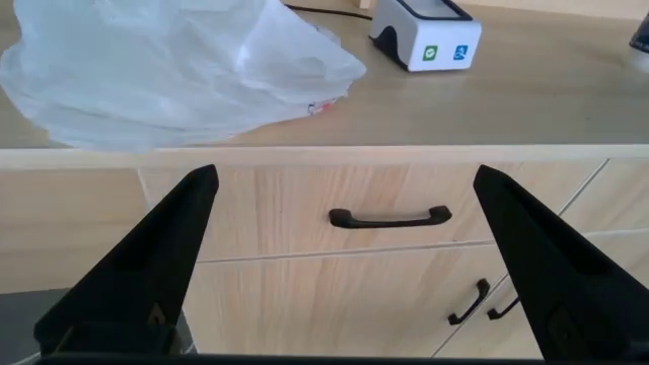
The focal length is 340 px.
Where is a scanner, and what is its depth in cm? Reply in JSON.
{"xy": [423, 38], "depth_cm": 34.8}
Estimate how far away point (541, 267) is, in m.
0.09
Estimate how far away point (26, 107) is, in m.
0.21
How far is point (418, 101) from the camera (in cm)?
33.2
